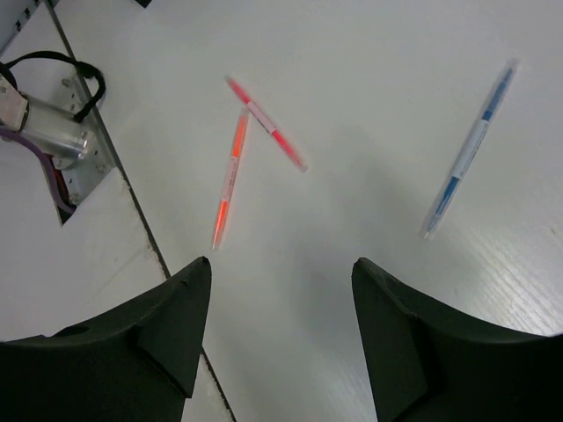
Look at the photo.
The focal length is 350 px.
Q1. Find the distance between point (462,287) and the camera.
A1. 25.6 centimeters

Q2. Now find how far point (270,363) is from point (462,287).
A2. 17.7 centimeters

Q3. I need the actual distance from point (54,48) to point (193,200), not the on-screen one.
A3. 41.0 centimeters

